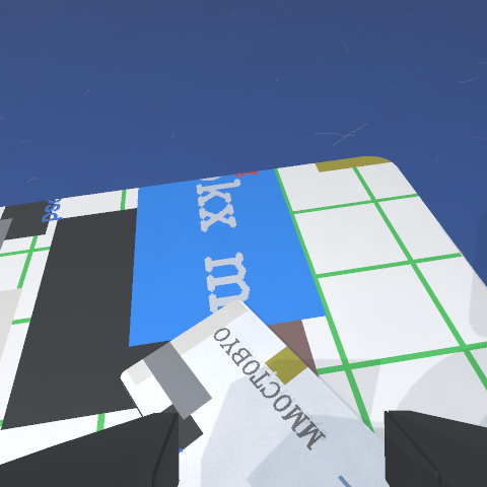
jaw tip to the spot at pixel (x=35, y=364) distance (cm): 10
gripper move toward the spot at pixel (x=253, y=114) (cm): left 0, up 14, forward 17
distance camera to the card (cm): 13
